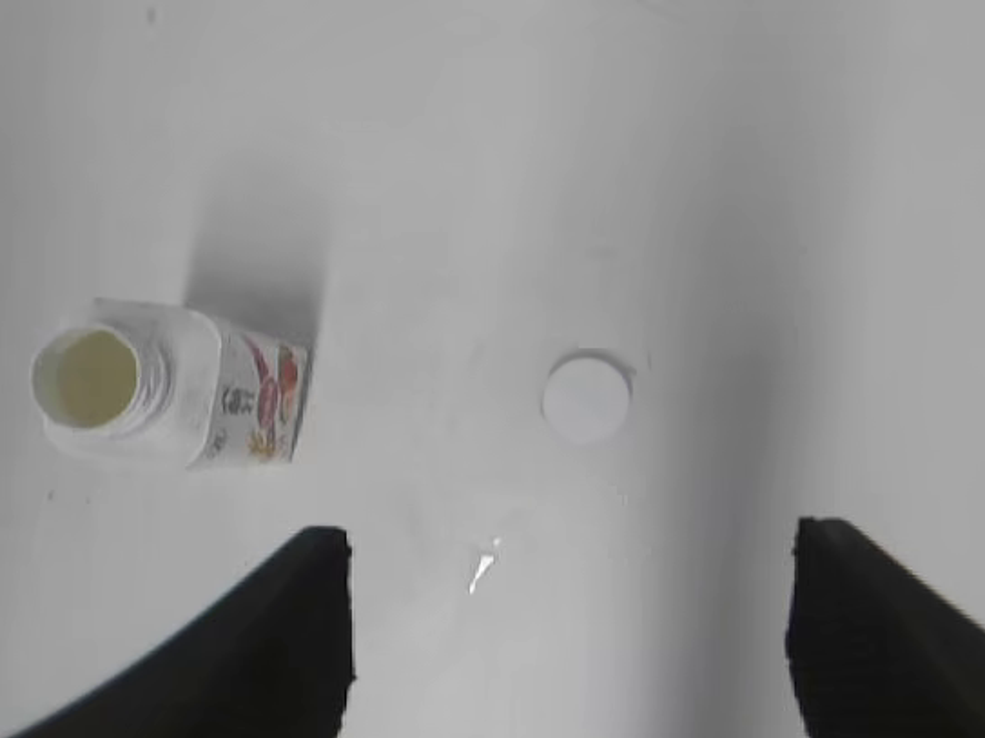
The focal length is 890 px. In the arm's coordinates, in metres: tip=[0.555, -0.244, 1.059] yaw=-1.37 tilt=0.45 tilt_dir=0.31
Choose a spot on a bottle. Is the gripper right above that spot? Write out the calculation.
Bottle: pixel (171, 385)
Where the gripper would land: (596, 471)
Gap right in the image ≈ -0.140 m
Gap up in the image ≈ 0.036 m
Image right, in the arm's axes = (cos(yaw), sin(yaw)) = (cos(-1.37), sin(-1.37)) = (0.199, -0.980)
Image up, in the arm's axes = (-sin(yaw), cos(yaw)) = (0.980, 0.199)
Move = gap right · image right + gap up · image up = -0.140 · (0.199, -0.980) + 0.036 · (0.980, 0.199) = (0.007, 0.144) m
New position = tip + move = (0.555, -0.244) + (0.007, 0.144) = (0.562, -0.100) m
Length of the move = √(0.007² + 0.144²) = 0.144 m
Lined up (within 0.02 m)? 0.144 ≥ 0.02, so no
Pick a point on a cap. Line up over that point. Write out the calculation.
Cap: pixel (592, 398)
Where the gripper would land: (596, 471)
Gap right in the image ≈ -0.001 m
Gap up in the image ≈ 0.033 m
Image right, in the arm's axes = (cos(yaw), sin(yaw)) = (cos(-1.37), sin(-1.37)) = (0.199, -0.980)
Image up, in the arm's axes = (-sin(yaw), cos(yaw)) = (0.980, 0.199)
Move = gap right · image right + gap up · image up = -0.001 · (0.199, -0.980) + 0.033 · (0.980, 0.199) = (0.032, 0.008) m
New position = tip + move = (0.555, -0.244) + (0.032, 0.008) = (0.587, -0.236) m
Length of the move = √(0.032² + 0.008²) = 0.033 m
Lined up to begin with (within 0.02 m)? 0.033 ≥ 0.02, so no
